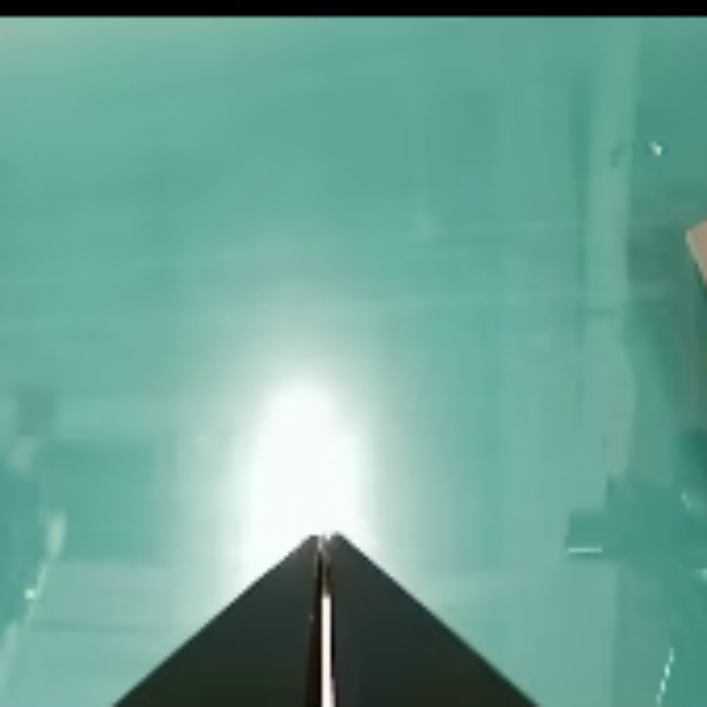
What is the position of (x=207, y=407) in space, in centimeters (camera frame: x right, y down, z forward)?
(-7.3, 2.7, 47.5)

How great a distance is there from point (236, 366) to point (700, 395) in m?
0.212

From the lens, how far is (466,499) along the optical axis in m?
0.437

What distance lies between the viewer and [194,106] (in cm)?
49.6

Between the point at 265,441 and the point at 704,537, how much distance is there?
20.0 centimetres

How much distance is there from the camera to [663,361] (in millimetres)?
423

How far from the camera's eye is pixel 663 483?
1.367ft

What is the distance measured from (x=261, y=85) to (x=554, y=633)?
0.297 meters

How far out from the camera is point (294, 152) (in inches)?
18.84

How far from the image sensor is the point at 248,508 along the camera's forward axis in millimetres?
463

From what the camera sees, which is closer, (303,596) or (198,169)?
(303,596)

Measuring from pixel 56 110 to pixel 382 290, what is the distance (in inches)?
8.24

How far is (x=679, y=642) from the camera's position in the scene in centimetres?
40.7

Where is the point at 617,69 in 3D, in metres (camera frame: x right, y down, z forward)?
(0.115, -0.124, 0.443)

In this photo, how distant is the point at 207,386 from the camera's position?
1.563ft

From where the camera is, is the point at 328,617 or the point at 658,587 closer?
the point at 328,617

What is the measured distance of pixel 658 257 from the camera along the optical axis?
0.429 m

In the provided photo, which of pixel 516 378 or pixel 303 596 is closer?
pixel 303 596

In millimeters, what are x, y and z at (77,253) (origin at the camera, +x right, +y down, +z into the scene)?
(-146, -53, 503)

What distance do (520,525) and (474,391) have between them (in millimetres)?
63

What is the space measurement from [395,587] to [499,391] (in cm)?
30.4
